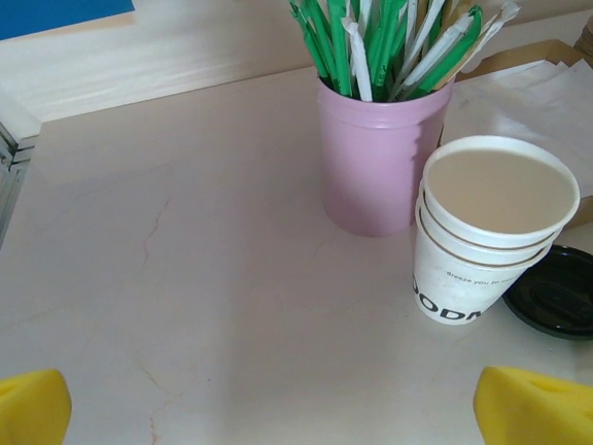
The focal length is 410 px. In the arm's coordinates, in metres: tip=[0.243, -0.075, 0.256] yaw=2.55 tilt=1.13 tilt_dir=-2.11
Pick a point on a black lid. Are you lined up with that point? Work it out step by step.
Black lid: pixel (550, 298)
Where the gripper would land if it went straight down: below the picture
Offset right in the picture ≈ 0.213 m
Offset up in the picture ≈ 0.140 m
Picture right, in the arm's axes = (cos(yaw), sin(yaw)) = (cos(2.55), sin(2.55)) = (-0.830, 0.558)
Picture up, in the arm's axes = (-sin(yaw), cos(yaw)) = (-0.558, -0.830)
Move = offset right * picture right + offset up * picture up = 0.213 * (-0.830, 0.558) + 0.140 * (-0.558, -0.830) = (-0.255, 0.003) m
Target = tip + move = (0.243, -0.075) + (-0.255, 0.003) = (-0.012, -0.072) m
Distance to move = sqrt((-0.255)^2 + 0.003^2) = 0.255 m
Lined up (within 0.02 m)? 0.255 >= 0.02, so no
